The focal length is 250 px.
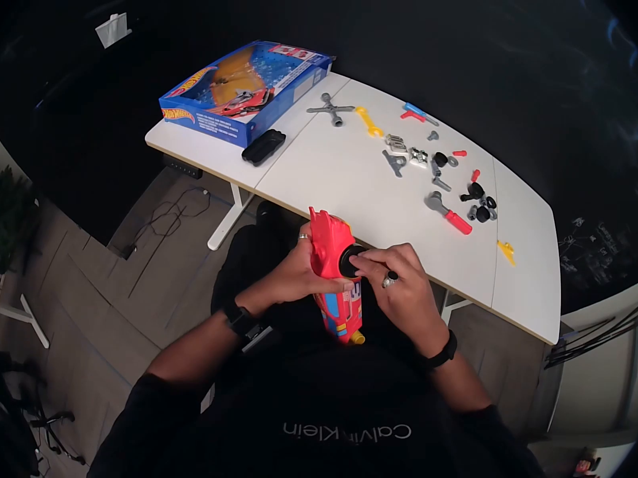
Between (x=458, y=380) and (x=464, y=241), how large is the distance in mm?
334

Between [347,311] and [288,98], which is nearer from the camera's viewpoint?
[347,311]

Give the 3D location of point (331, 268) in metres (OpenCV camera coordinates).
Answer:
(0.017, 0.041, 0.341)

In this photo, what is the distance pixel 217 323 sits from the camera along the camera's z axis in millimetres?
317

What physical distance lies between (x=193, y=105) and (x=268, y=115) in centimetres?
19.2

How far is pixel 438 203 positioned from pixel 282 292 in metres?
0.41

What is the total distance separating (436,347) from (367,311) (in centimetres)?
13.4

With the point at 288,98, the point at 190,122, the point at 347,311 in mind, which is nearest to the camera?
the point at 347,311

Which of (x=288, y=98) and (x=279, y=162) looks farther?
(x=288, y=98)

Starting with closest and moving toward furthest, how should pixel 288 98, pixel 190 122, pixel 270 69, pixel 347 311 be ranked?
1. pixel 347 311
2. pixel 190 122
3. pixel 288 98
4. pixel 270 69

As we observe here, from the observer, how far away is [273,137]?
52.9 centimetres

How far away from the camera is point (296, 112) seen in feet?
1.98

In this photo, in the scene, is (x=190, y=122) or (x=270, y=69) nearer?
(x=190, y=122)

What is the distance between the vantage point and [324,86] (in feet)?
2.25

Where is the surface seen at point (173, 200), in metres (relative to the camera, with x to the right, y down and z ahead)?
(-0.838, -0.229, 1.225)

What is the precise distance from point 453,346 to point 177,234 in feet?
4.24

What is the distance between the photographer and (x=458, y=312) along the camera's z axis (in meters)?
1.17

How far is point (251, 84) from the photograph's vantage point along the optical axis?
0.62 metres

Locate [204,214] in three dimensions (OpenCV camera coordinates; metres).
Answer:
(-0.625, -0.138, 1.227)

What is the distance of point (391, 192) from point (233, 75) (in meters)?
0.61

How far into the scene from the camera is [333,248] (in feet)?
1.10

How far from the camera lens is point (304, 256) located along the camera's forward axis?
369 millimetres

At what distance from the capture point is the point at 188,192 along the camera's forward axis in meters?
1.28
